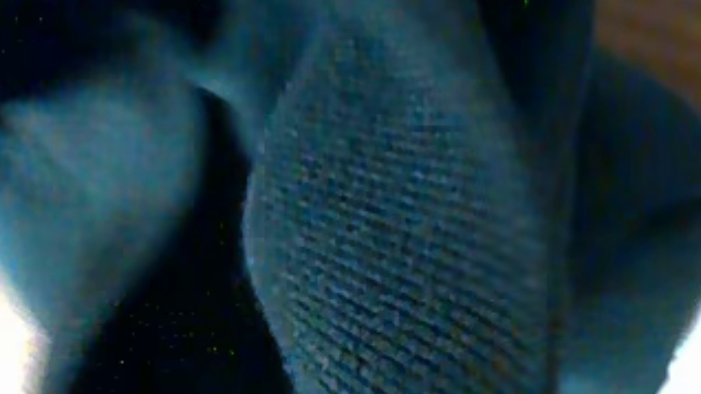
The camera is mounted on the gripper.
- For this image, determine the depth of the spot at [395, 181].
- 9.3 cm
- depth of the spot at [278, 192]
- 10.0 cm
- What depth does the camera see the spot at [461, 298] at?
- 8.4 cm
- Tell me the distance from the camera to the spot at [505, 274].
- 8.4 cm
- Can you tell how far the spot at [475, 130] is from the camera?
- 9.2 cm
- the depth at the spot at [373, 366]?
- 8.5 cm
